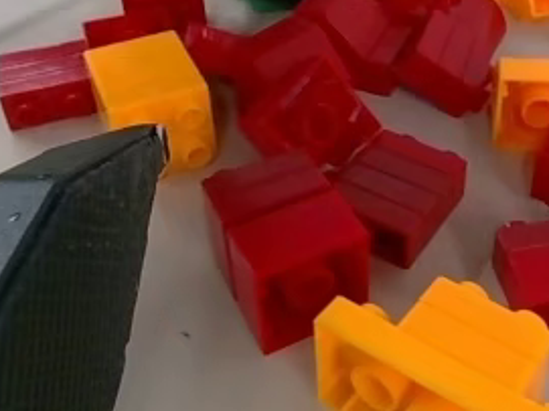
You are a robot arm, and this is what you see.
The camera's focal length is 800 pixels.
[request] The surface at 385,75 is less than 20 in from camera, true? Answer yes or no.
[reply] Yes
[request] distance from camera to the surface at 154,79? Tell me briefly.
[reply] The camera is 10.1 in from the surface at 154,79.
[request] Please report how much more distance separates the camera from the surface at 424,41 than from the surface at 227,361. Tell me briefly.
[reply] 2.2 in, approximately.
